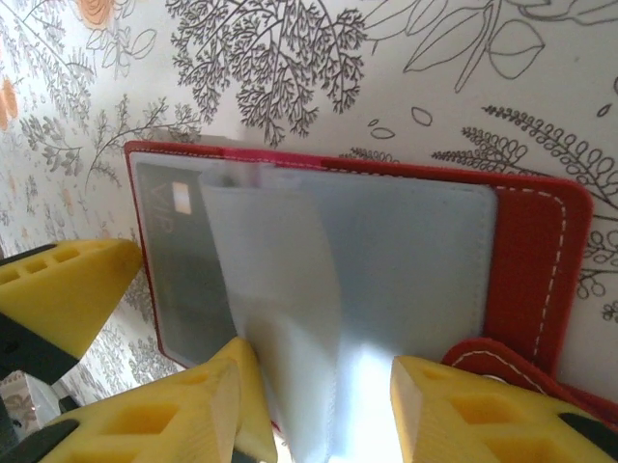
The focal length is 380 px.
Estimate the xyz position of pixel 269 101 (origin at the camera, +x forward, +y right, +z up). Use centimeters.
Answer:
(11.0, -1.2, 3.8)

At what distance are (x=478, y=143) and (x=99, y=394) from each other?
348mm

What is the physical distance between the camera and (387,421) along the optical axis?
107 mm

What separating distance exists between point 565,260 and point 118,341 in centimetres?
25.8

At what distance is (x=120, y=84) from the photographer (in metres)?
0.165

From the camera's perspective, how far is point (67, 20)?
184mm

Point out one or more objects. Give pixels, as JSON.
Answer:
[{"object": "thin clear pocket", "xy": [280, 289]}]

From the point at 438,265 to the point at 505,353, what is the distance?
2.2 centimetres

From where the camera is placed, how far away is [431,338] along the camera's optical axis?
0.295ft

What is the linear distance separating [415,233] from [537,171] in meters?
0.027

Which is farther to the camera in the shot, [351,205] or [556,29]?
[351,205]

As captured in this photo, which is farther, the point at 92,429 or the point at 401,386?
the point at 401,386

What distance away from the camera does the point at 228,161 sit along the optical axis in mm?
118

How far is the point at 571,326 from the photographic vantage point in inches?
2.85

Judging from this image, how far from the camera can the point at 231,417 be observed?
0.273 ft

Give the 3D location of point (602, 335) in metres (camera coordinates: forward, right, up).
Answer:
(0.069, 0.054, -0.019)

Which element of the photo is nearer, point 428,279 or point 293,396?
point 428,279

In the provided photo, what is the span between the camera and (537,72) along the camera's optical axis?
66 millimetres
